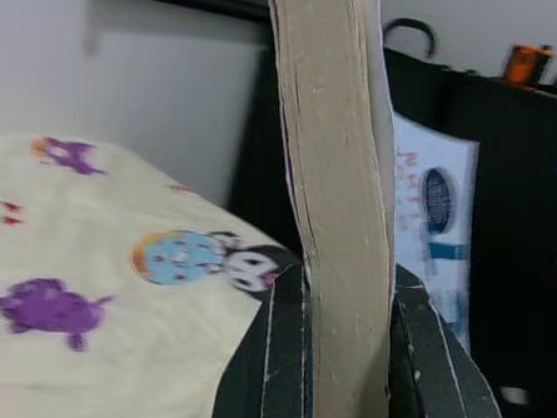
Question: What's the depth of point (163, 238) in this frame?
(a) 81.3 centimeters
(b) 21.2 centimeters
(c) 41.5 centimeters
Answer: (a)

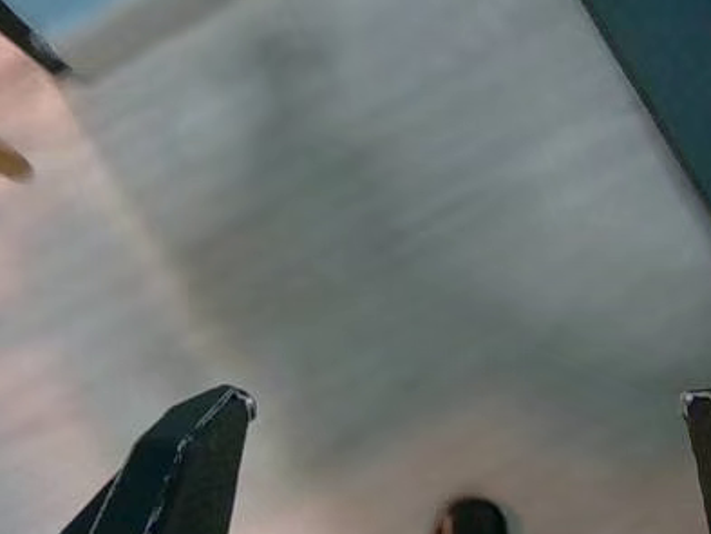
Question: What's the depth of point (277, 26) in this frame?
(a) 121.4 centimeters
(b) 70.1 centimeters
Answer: (b)

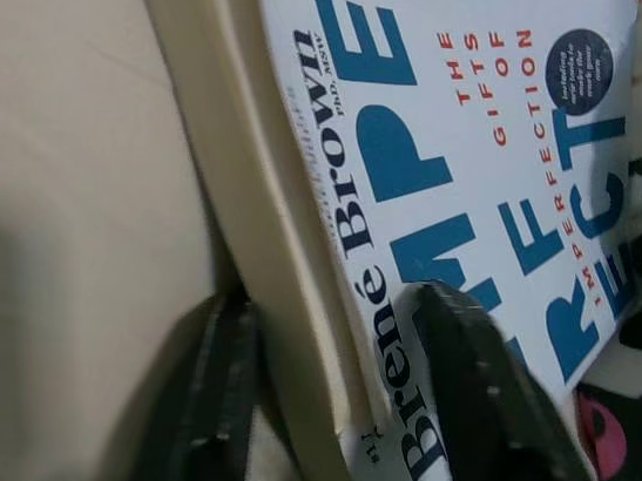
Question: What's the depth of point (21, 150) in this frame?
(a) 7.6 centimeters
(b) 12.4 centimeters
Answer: (a)

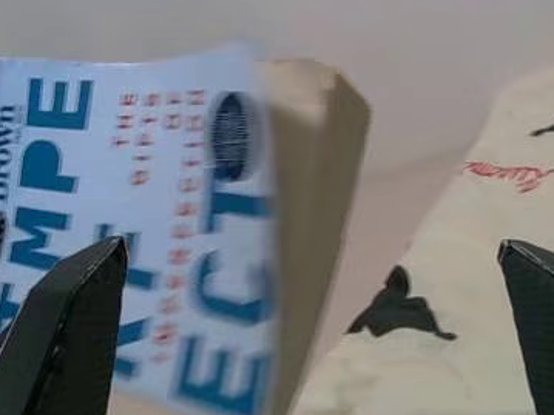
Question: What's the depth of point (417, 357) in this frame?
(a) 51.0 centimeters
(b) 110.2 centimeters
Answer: (a)

